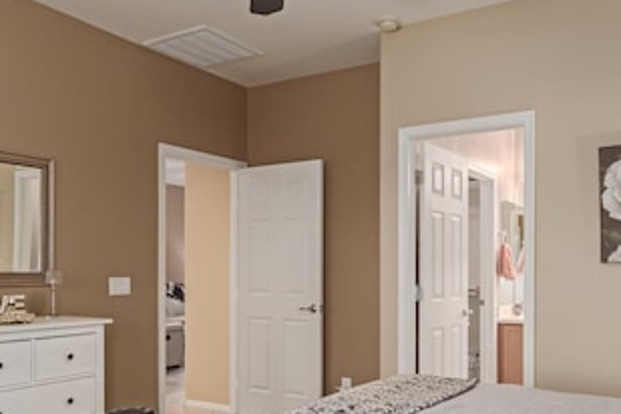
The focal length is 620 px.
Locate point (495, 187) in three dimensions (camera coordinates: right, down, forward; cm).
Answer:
(162, -15, 554)

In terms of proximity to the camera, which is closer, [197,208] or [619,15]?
[619,15]

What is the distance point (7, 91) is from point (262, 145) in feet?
6.94

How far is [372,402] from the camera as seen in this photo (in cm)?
206

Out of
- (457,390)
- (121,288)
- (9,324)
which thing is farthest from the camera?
(121,288)

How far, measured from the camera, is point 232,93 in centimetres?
508

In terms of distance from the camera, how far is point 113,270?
394 cm

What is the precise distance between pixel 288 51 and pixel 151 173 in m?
1.26

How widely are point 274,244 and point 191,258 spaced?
97 cm

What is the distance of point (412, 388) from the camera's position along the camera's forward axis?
235cm

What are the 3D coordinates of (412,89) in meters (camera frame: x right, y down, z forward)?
(0.63, -0.71, 3.92)

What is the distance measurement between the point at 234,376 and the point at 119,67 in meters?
2.50

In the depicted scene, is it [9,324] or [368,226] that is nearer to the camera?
[9,324]

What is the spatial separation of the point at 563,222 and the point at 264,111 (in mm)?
2630

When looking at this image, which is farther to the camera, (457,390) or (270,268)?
(270,268)

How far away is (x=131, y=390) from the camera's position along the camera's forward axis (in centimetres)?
396

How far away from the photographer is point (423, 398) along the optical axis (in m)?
2.16

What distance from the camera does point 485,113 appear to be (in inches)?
144

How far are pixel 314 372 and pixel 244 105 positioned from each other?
88.6 inches

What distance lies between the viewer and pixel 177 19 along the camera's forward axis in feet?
12.7

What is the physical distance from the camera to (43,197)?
140 inches

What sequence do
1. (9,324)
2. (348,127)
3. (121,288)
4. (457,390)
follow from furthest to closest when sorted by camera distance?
(348,127) → (121,288) → (9,324) → (457,390)

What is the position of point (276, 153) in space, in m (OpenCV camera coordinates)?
(-0.28, -0.41, 5.04)
